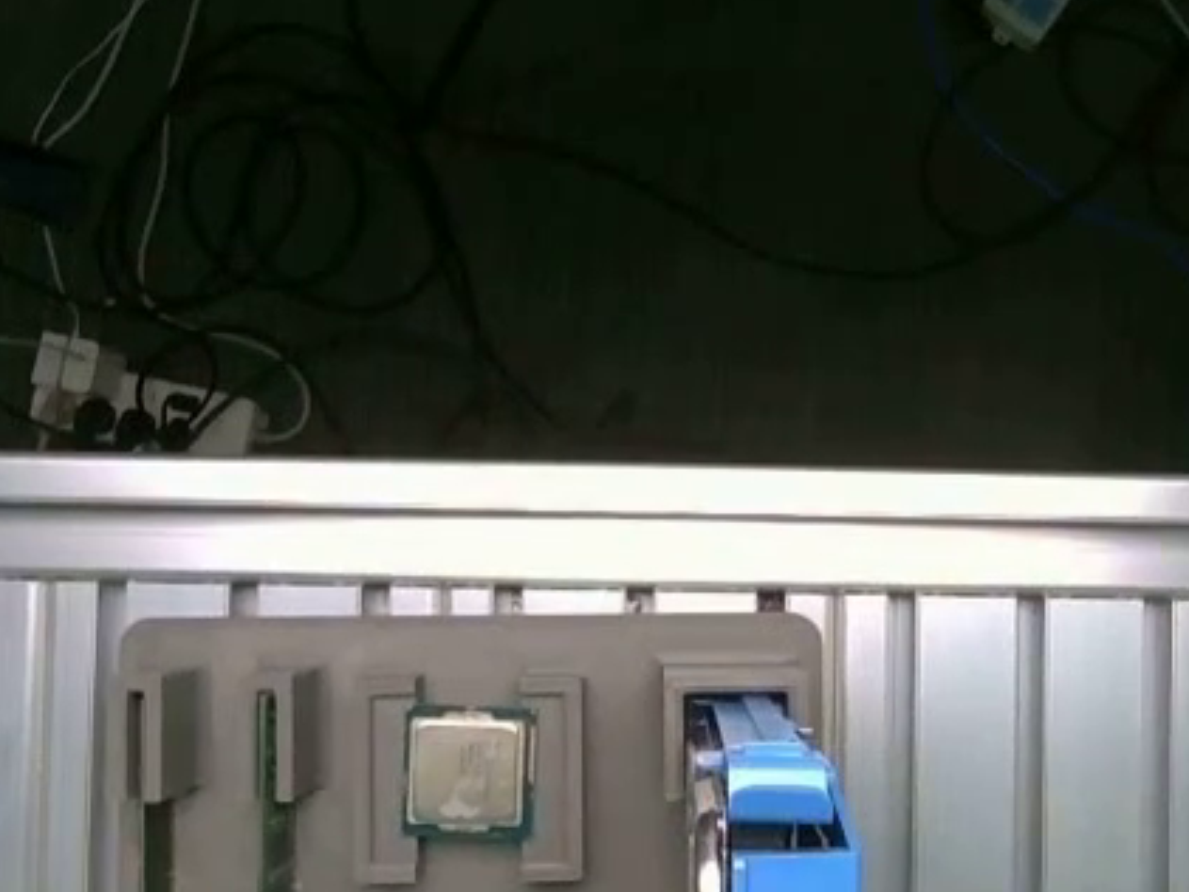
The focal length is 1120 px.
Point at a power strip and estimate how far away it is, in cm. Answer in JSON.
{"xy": [72, 371], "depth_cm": 111.1}
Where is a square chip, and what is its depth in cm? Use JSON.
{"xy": [467, 752], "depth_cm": 31.2}
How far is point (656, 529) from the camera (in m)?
0.34
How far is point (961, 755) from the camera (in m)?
0.34
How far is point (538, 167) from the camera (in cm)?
114.8
